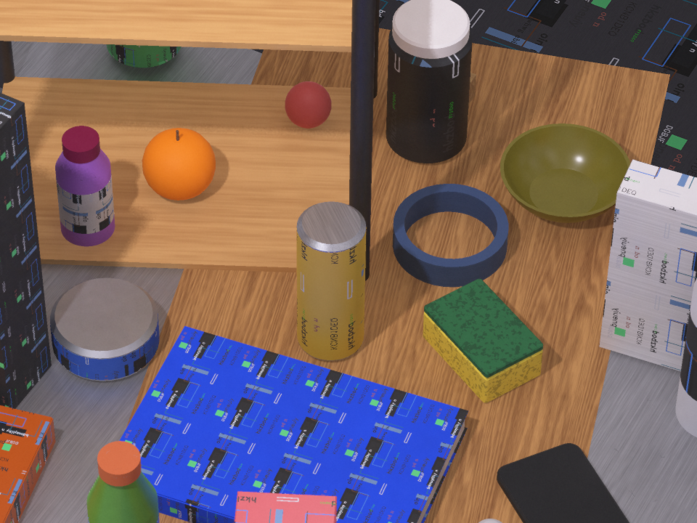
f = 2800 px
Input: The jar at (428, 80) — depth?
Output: ~2.29 m.
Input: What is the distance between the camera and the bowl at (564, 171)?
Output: ~2.35 m.
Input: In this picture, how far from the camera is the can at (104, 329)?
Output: ~2.19 m.
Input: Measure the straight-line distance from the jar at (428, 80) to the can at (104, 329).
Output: ~0.34 m.
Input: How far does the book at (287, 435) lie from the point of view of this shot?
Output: ~2.13 m.
